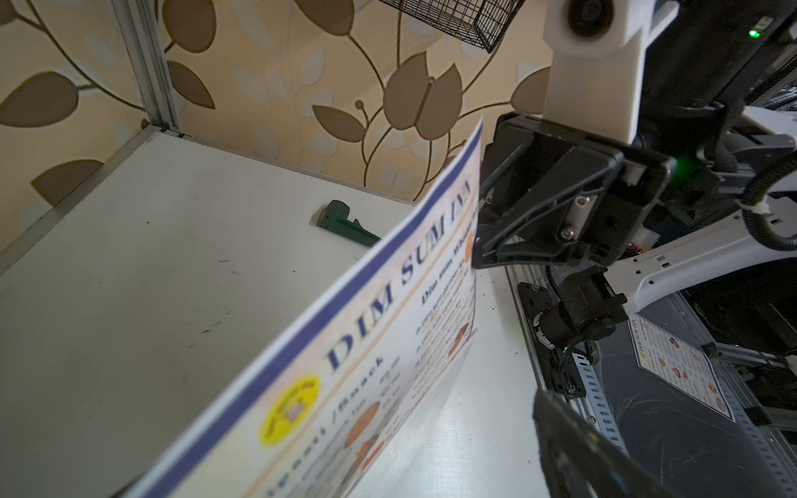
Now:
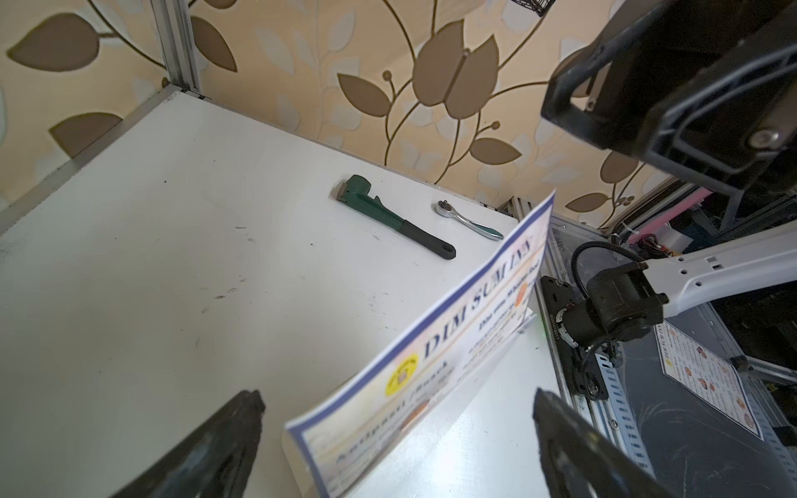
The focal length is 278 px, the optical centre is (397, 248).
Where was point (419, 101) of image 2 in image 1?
[391, 126]
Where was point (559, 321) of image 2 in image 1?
[536, 325]
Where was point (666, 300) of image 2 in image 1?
[625, 300]
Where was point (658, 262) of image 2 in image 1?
[616, 265]
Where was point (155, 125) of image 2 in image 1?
[135, 167]
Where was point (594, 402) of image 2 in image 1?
[573, 400]
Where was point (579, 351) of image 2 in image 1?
[556, 352]
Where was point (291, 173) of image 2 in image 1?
[271, 203]
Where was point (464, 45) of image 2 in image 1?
[428, 73]
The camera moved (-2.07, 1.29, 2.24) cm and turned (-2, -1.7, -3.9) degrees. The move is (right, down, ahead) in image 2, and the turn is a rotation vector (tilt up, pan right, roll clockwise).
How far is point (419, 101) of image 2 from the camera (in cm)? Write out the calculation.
In image 1: (391, 126)
Lens distortion: small, but non-square pixels can throw off triangulation
Depth ~ 54.0 cm
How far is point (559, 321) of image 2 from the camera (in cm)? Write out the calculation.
In image 1: (536, 325)
Lens distortion: small
Without the rotation = (536, 325) rotated by (2, 1.7, 3.9) degrees = (540, 325)
Disparity in x = 540 - 559 = -19 px
Pixels from centre = 540 - 397 = 143 px
Depth = (focal length * move right - pixels from centre * move ahead) / disparity = (278 * (-2.07) - 143 * 2.24) / (-19) = (-575.46 - 320.32) / (-19) = -895.78 / (-19) = 47.1 cm
